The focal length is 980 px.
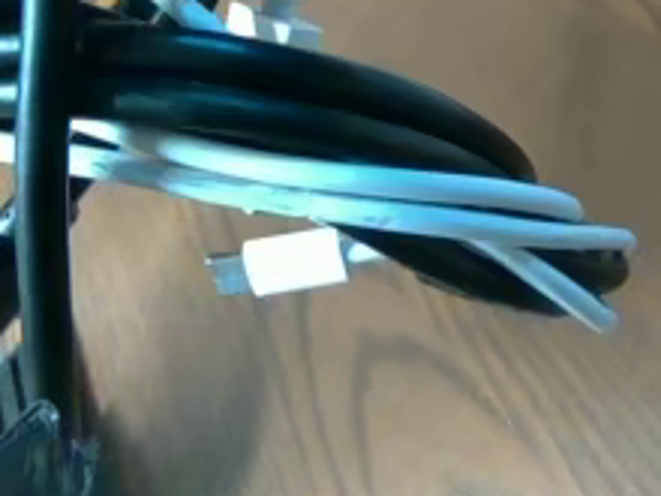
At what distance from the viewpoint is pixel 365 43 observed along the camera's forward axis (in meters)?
0.639

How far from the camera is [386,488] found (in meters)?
0.451

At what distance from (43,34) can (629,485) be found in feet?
0.993

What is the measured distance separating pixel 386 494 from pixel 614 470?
116mm

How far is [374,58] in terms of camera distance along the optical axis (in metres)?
0.623

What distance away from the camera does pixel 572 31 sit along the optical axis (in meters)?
0.507

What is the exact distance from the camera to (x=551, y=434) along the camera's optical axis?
0.402 meters

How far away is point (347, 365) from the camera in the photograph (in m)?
0.507

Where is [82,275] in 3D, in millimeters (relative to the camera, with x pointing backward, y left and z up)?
(-740, 172, -17)

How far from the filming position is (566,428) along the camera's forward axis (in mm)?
398

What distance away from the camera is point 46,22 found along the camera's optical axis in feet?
0.433

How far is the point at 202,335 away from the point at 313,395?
11.4cm

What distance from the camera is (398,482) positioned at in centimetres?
44.7

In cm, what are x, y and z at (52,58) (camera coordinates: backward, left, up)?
(-13.3, 3.6, 2.5)

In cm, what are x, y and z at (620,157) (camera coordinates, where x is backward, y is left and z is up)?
(-44.3, -13.7, 4.2)
